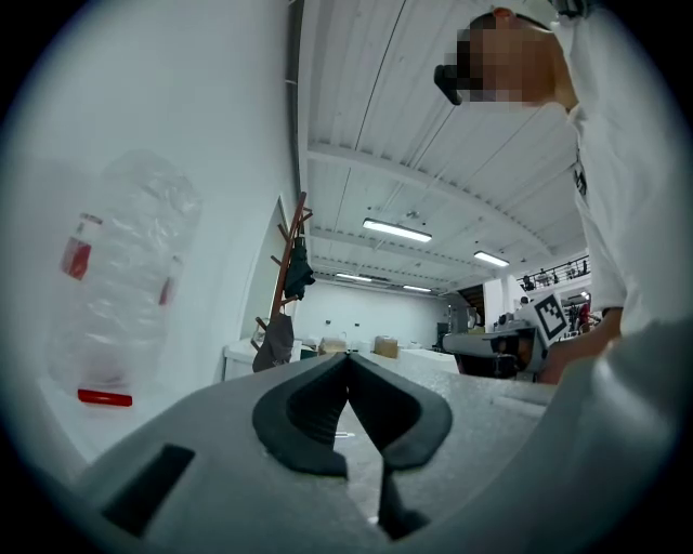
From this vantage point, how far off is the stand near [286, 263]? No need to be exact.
The stand near [286, 263] sits 68 centimeters from the camera.

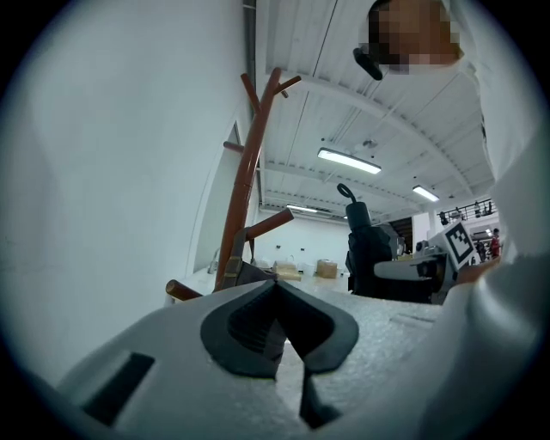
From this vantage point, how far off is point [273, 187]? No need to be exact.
Point [273, 187] sits 409 centimeters from the camera.

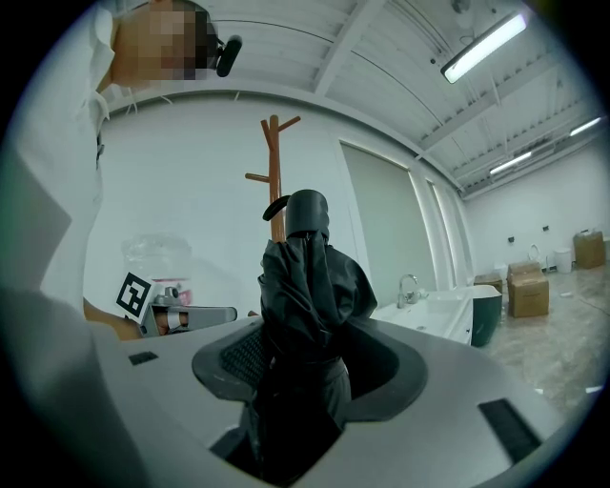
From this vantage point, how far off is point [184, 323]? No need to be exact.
Point [184, 323] sits 16 centimeters from the camera.

